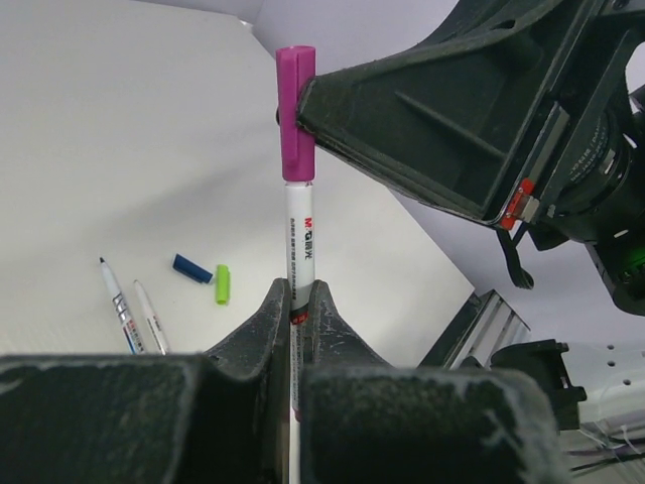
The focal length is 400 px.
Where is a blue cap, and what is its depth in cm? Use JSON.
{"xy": [191, 268], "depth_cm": 39.0}
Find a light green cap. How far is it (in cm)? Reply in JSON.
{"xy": [222, 284], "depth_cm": 39.9}
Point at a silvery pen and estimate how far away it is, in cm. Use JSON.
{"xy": [298, 242], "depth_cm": 13.5}
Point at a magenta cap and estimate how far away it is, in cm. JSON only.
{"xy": [290, 114], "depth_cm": 12.4}
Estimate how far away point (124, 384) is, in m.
0.03
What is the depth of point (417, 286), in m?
0.59
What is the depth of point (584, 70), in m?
0.15
